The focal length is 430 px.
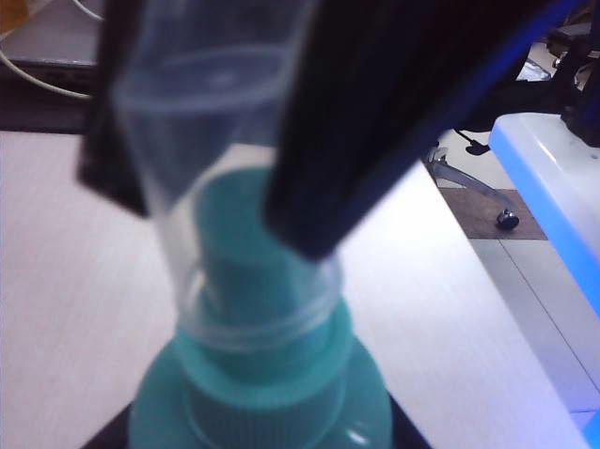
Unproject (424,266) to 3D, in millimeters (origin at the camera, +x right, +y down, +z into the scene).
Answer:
(60, 20, 204)

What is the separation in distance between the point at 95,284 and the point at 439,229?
0.167 meters

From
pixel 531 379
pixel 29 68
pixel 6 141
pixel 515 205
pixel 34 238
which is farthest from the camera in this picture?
pixel 515 205

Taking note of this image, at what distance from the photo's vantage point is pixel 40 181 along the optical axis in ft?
0.736

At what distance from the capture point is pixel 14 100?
0.277 m

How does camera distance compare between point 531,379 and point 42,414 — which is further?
point 531,379

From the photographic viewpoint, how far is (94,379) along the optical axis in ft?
0.480

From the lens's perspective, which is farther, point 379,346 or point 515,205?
point 515,205

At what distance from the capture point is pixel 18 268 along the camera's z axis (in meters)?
0.180

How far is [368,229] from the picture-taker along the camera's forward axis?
0.221 meters

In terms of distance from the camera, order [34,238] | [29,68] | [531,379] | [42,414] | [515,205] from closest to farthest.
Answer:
[42,414]
[531,379]
[34,238]
[29,68]
[515,205]

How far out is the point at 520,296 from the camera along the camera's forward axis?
106.0 centimetres

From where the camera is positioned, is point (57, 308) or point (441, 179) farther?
point (441, 179)

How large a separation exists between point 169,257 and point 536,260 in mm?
1207

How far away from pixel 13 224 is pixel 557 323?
1121 millimetres

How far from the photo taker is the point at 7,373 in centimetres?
14.5

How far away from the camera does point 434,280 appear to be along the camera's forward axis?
19.8 centimetres

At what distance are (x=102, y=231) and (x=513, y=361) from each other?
0.186 m

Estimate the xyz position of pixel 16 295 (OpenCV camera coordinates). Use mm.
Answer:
(-111, 28, 170)

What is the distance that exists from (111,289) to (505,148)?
0.288 meters

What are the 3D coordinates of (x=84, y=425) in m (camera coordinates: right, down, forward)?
(-0.067, 0.063, 0.134)

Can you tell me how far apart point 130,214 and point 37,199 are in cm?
4.7

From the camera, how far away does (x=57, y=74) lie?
0.942ft
